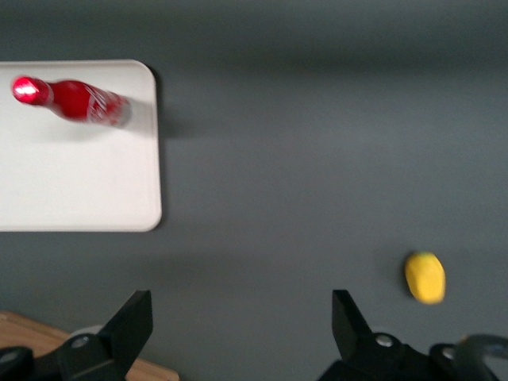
**Would the gripper still be short of the bottle at column 73, row 99 after advancing 50 centimeters in the direction it points?
A. No B. Yes**
A. No

**How much higher or lower than the tool line is the bottle at column 73, row 99, as seen by the wrist camera?
A. up 13 centimeters B. down 13 centimeters**
A. up 13 centimeters

**What lateral correction lines the TCP up with the bottle at column 73, row 99?
A. right 20 centimeters B. left 20 centimeters**
B. left 20 centimeters

